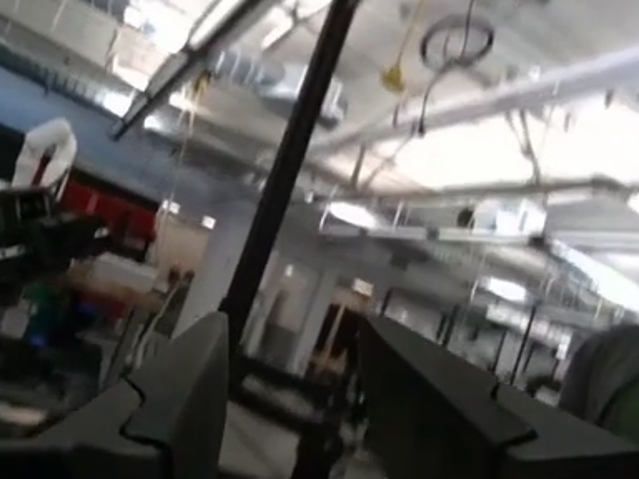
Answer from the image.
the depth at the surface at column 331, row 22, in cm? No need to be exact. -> Around 91 cm.
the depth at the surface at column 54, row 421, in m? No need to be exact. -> Around 0.71 m.
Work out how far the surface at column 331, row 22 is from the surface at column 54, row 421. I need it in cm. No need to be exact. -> Around 76 cm.
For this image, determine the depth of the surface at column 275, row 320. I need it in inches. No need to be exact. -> Around 218 in.
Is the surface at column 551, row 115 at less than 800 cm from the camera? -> Yes.
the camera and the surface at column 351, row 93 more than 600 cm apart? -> No.
